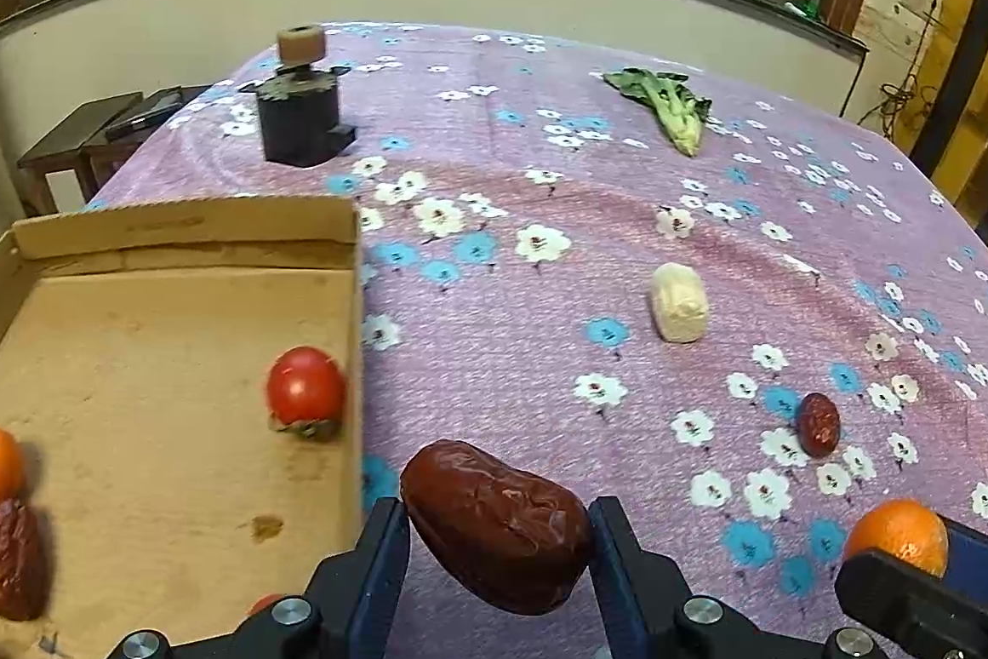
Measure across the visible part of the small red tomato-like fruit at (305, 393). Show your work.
True size ≈ 3.2 cm
Edges: (305, 346), (305, 437)
Size in pixels = 437 − 346 = 91 px
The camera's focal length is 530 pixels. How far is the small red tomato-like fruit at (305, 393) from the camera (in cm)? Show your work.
Distance from the camera = focal length × true size / size in pixels = 530 × 3.2 / 91 = 18.6 cm
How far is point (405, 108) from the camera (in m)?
0.39
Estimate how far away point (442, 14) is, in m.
1.05
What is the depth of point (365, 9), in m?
1.03
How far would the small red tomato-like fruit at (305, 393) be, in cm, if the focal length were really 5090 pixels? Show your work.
Distance from the camera = focal length × true size / size in pixels = 5090 × 3.2 / 91 = 179.0 cm
